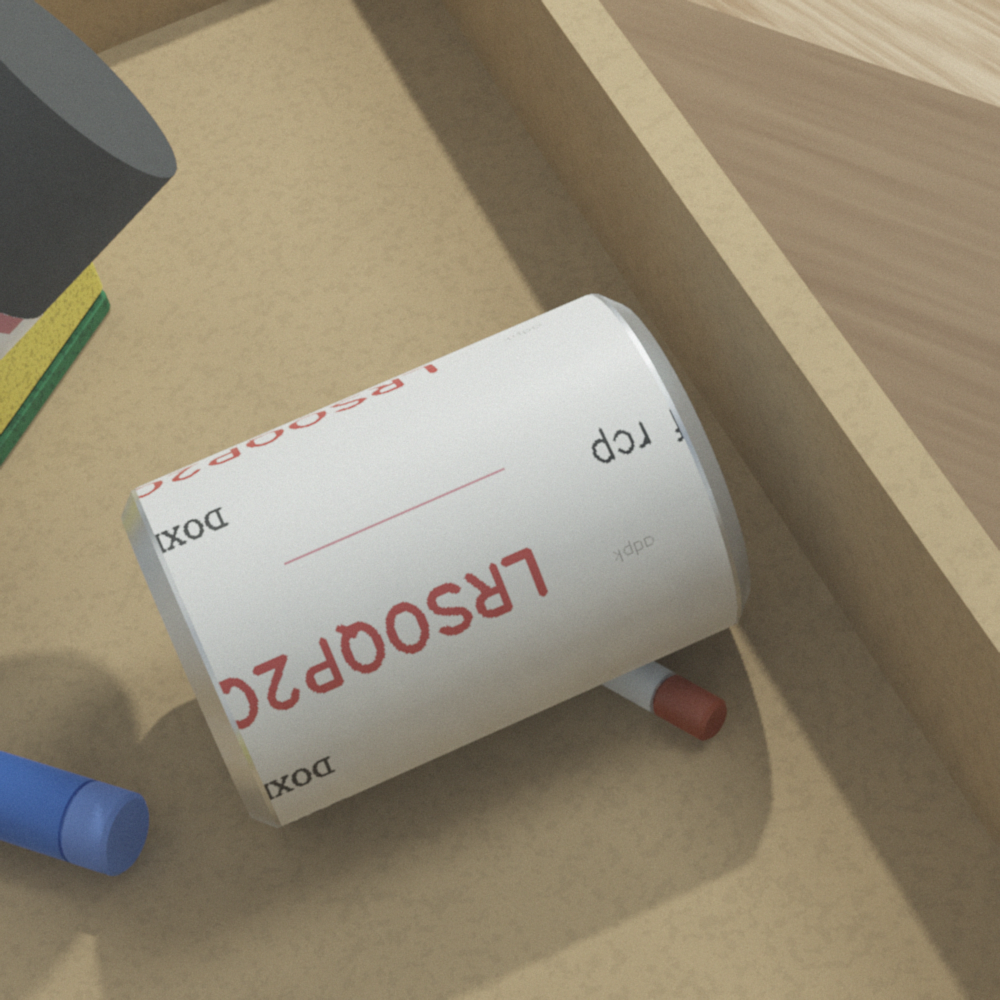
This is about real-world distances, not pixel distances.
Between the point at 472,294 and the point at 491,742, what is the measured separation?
0.432 ft

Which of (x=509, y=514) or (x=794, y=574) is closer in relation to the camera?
(x=509, y=514)

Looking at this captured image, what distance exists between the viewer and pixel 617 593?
0.513 metres

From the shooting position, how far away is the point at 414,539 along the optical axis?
1.652 feet

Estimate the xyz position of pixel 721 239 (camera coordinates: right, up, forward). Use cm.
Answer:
(4.5, 5.2, 53.5)

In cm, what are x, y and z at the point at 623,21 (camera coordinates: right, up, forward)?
(3.2, 12.6, 69.8)

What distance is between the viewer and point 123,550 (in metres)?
0.607

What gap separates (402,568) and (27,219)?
98 mm

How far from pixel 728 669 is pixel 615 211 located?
4.64 inches

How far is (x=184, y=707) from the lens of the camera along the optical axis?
22.65 inches

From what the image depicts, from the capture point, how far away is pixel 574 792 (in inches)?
21.37

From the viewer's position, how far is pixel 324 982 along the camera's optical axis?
0.525 m

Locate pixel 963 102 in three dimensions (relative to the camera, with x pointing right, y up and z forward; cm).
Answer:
(11.4, 9.8, 65.5)

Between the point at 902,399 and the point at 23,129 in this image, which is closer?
the point at 23,129

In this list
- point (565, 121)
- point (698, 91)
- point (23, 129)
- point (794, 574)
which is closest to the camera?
point (23, 129)

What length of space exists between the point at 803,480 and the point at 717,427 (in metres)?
0.057

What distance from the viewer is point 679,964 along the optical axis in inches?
20.20

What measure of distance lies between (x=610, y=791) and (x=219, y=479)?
0.338ft

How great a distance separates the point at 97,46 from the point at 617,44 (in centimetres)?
20.0

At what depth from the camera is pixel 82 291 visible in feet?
2.116

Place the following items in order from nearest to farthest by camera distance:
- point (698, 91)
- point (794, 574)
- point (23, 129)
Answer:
point (23, 129), point (794, 574), point (698, 91)

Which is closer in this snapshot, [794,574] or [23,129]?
[23,129]

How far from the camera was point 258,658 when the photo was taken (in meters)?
0.499
